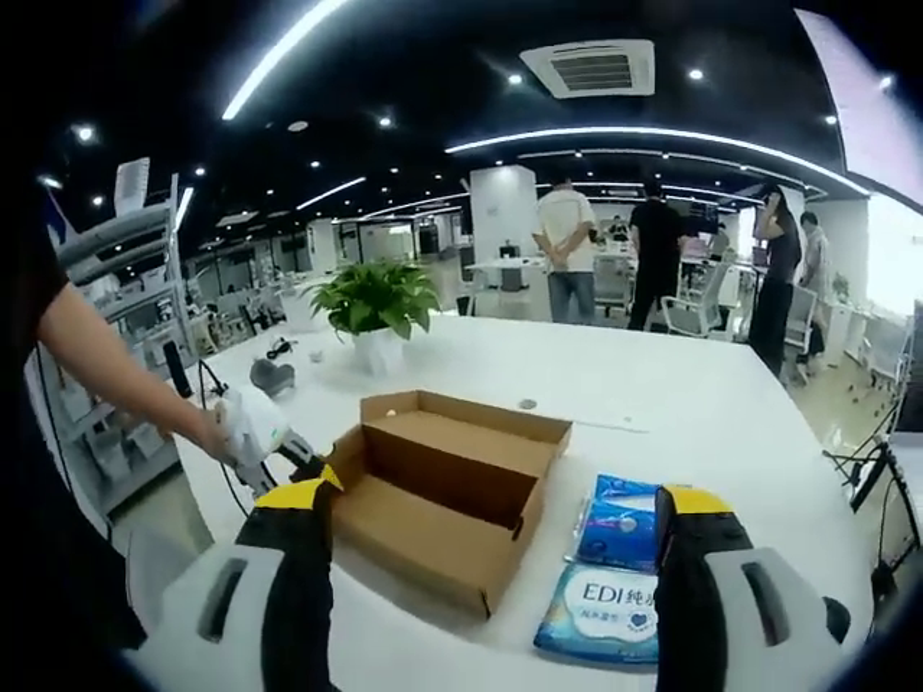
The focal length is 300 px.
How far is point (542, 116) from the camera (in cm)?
289.4
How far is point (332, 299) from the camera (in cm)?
73.2
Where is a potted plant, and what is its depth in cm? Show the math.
Location: (377, 302)
Opposite edges: (351, 334), (422, 270)
Size in pixels = √((422 - 351)² + (334 - 270)²) = 96 px
Real size ≈ 25.8 cm
Distance = focal length · real size / size in pixels = 300 · 25.8 / 96 = 80.6 cm
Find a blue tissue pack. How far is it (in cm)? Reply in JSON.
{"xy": [616, 537], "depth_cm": 26.0}
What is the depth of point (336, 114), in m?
2.261
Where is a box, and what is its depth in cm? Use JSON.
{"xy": [440, 472], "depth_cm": 38.2}
